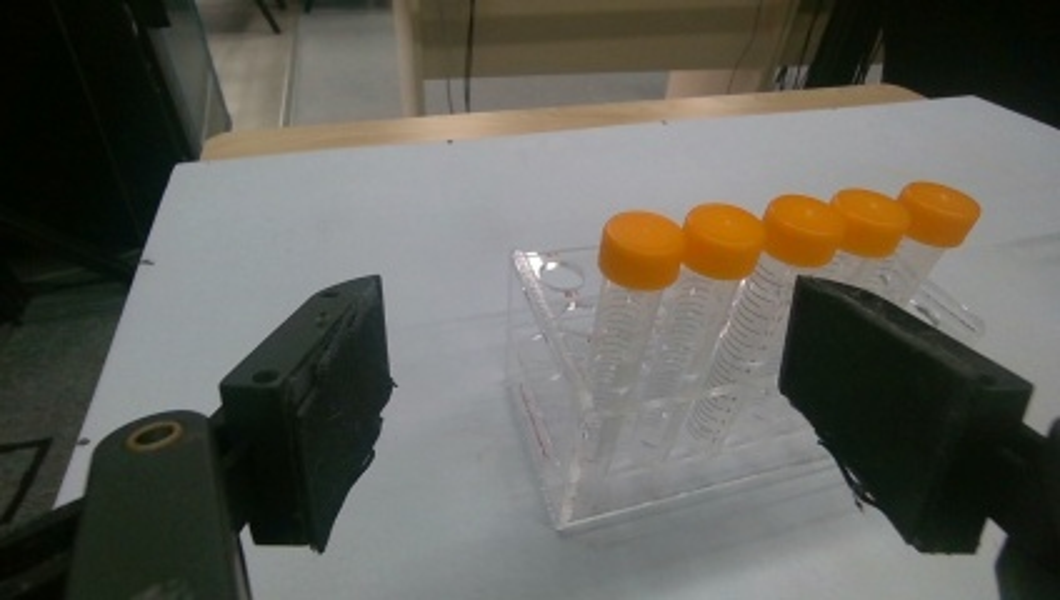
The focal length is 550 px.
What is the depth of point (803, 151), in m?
0.471
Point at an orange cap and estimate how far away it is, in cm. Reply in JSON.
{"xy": [641, 243], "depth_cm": 13.3}
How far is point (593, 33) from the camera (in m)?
1.572
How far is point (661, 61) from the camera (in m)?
1.668
